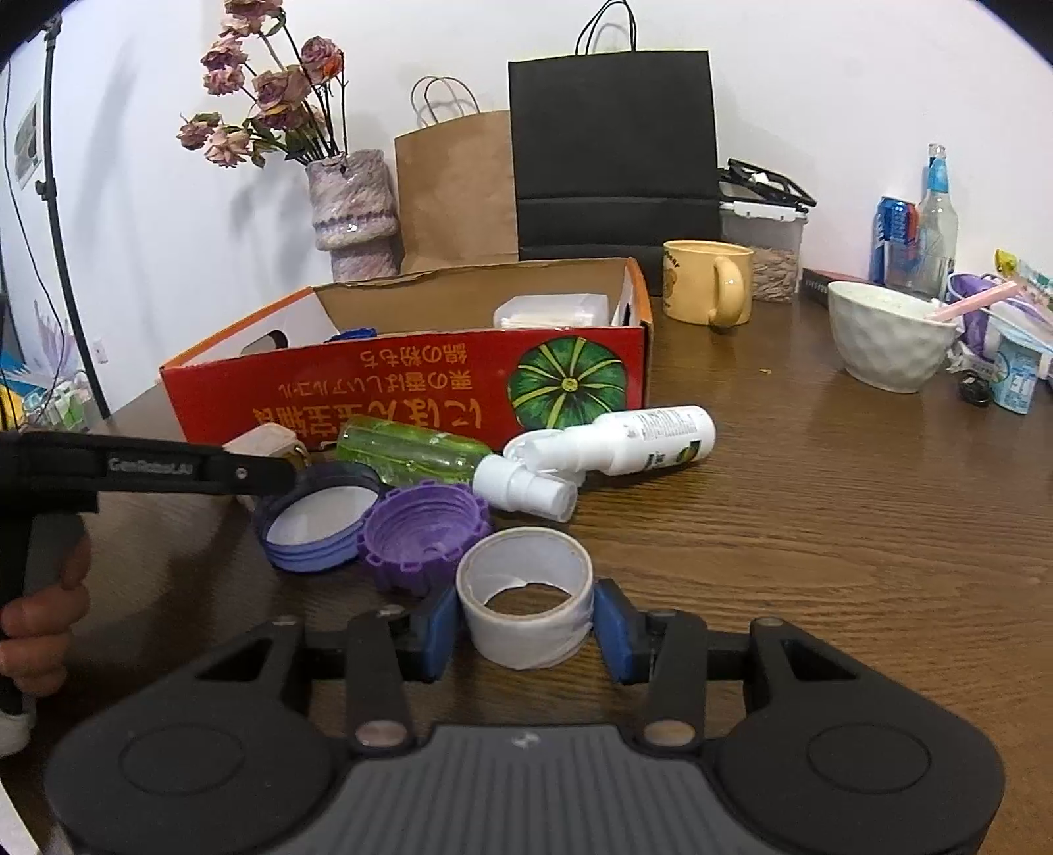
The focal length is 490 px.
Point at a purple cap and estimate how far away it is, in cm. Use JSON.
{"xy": [414, 535], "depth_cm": 18.9}
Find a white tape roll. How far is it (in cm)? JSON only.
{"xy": [517, 556], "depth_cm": 15.9}
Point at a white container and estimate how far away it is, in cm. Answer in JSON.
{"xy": [532, 310], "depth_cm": 37.8}
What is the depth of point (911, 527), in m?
0.182
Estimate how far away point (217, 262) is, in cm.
84.6
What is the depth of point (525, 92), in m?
0.466
